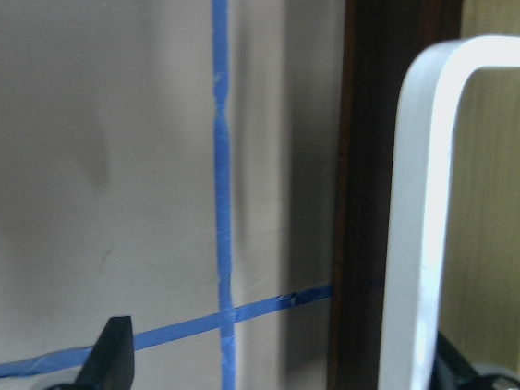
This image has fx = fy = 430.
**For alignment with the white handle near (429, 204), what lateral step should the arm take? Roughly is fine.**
Maybe 0.05 m right.

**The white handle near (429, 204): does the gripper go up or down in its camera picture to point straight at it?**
The answer is up.

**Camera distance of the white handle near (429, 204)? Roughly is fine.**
Somewhere near 0.14 m.

